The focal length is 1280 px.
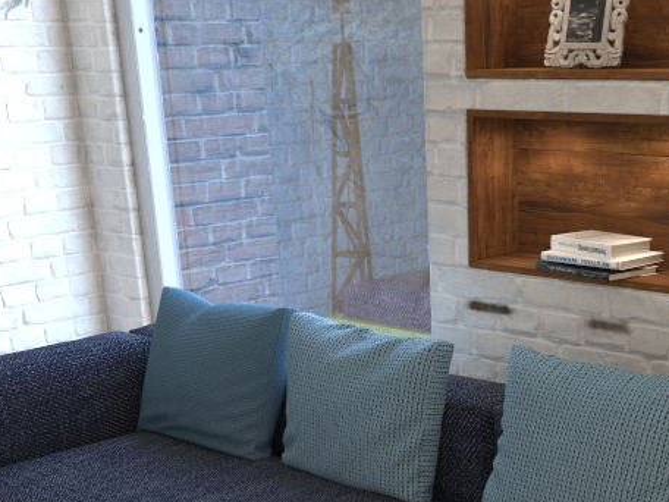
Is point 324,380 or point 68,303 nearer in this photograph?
point 324,380

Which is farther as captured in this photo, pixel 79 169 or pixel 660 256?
pixel 79 169

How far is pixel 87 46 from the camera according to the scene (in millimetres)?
4710

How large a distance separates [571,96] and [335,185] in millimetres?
1160

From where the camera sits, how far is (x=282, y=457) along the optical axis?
10.9 feet

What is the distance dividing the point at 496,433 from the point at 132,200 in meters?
2.11

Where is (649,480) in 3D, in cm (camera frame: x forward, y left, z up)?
(245, -61, -43)

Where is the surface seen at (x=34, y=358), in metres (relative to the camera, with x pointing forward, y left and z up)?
(3.63, 0.81, -0.30)

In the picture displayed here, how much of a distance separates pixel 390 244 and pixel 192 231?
3.13 ft

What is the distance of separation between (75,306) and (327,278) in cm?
115

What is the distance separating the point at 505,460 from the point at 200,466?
959 millimetres

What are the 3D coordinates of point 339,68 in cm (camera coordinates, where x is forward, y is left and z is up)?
(397, -2, 50)

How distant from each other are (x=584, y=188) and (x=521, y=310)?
330 millimetres

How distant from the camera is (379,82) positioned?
3.86 m

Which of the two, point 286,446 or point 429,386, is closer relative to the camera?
point 429,386

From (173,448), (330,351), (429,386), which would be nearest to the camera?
(429,386)

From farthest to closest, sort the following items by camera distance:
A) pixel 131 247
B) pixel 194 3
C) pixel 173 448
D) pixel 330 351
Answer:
pixel 131 247, pixel 194 3, pixel 173 448, pixel 330 351

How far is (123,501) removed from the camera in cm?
310

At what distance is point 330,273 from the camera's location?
4120mm

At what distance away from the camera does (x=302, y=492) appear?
3.09 meters

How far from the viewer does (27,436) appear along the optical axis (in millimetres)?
3549

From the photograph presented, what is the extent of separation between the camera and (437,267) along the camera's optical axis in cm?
340

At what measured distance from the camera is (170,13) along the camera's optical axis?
14.8ft
